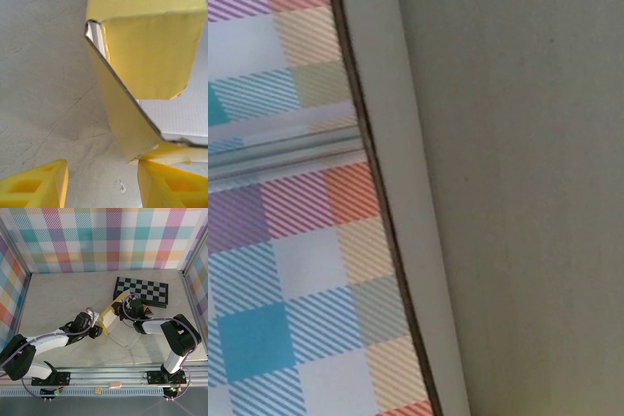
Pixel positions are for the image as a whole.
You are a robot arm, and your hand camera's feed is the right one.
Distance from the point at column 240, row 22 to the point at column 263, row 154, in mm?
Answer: Roughly 243 millimeters
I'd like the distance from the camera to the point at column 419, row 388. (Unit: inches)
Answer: Roughly 27.4 inches
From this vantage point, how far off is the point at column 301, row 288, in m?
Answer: Roughly 0.738 meters
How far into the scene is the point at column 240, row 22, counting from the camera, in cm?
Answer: Roughly 56.6 centimeters
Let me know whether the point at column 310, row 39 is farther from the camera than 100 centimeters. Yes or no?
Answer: No
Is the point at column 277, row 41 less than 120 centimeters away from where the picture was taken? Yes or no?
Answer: Yes
